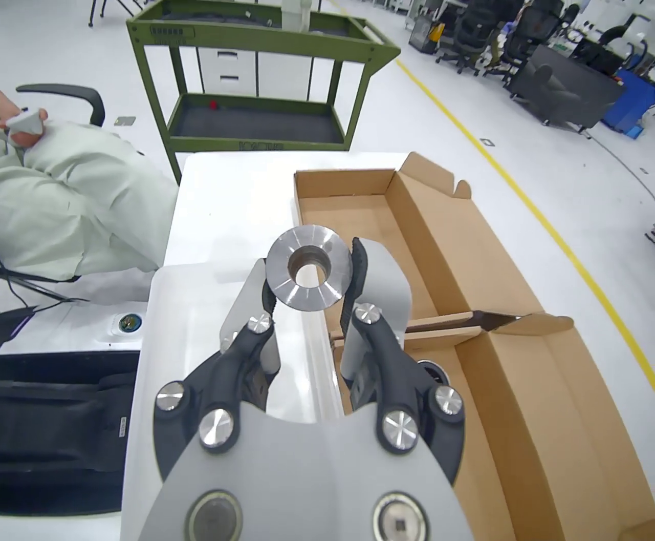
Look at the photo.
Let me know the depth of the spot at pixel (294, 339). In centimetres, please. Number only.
36.1

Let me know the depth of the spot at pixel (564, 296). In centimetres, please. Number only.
124.3

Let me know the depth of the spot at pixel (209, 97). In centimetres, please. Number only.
100.6

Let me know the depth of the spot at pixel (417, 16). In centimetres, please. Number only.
353.9

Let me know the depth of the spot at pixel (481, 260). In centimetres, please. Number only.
45.4

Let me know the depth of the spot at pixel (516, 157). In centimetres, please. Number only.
205.9

